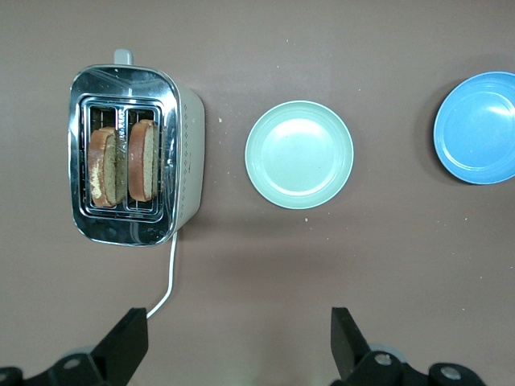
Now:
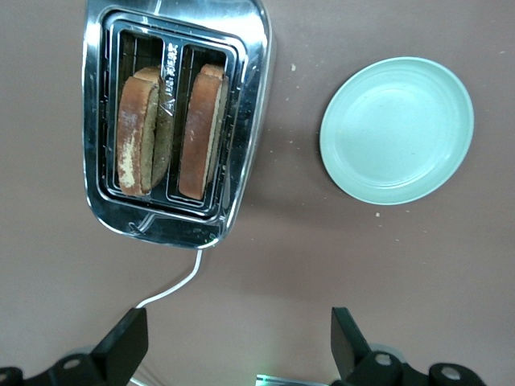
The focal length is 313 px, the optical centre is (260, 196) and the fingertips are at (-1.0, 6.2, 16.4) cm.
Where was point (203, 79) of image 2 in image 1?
[137, 124]
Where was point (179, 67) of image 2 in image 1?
[126, 123]
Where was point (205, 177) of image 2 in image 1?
[146, 185]
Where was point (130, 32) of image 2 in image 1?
[97, 107]
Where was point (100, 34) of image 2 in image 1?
[78, 111]
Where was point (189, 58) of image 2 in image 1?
[134, 118]
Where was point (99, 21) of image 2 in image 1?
[77, 103]
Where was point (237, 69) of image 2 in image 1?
[162, 119]
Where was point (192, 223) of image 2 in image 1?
[146, 224]
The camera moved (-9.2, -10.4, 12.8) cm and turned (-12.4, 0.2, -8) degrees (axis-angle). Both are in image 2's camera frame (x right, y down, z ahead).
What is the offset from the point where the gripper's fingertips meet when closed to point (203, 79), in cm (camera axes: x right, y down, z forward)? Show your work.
Match in image 1: (137, 124)
Lens distortion: small
Without the rotation = (137, 124) rotated by (12.4, -0.2, 8) degrees = (142, 29)
Disparity in x = 142 - 203 = -61 px
Pixels from centre = 142 - 260 = -118 px
Depth = (focal length * move right - pixels from centre * move ahead) / disparity = (313 * (-9.2) - (-118) * 12.8) / (-61) = (-2879.6 - (-1510.4)) / (-61) = -1369.2 / (-61) = 22.4 cm
Right of the camera = (x - centre x) * depth / focal length = (203 - 260) * 22.4 / 313 = -4.1 cm
Down from the camera = (y - centre y) * depth / focal length = (79 - 196) * 22.4 / 313 = -8.4 cm
From the fingertips = (right, down, depth) - fingertips = (-4.1, -8.4, 22.4) - (-1.0, 6.2, 16.4) = (-3.1, -14.6, 6.0) cm
Between the fingers? no
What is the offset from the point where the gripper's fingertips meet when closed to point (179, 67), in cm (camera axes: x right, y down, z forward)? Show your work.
Match in image 1: (126, 123)
Lens distortion: small
Without the rotation = (126, 123) rotated by (12.4, -0.2, 8) degrees = (131, 26)
Disparity in x = 131 - 179 = -48 px
Pixels from centre = 131 - 260 = -129 px
Depth = (focal length * move right - pixels from centre * move ahead) / disparity = (313 * (-9.2) - (-129) * 12.8) / (-48) = (-2879.6 - (-1651.2)) / (-48) = -1228.4 / (-48) = 25.6 cm
Right of the camera = (x - centre x) * depth / focal length = (179 - 260) * 25.6 / 313 = -6.6 cm
Down from the camera = (y - centre y) * depth / focal length = (67 - 196) * 25.6 / 313 = -10.6 cm
From the fingertips = (right, down, depth) - fingertips = (-6.6, -10.6, 25.6) - (-1.0, 6.2, 16.4) = (-5.6, -16.8, 9.2) cm
Between the fingers? no
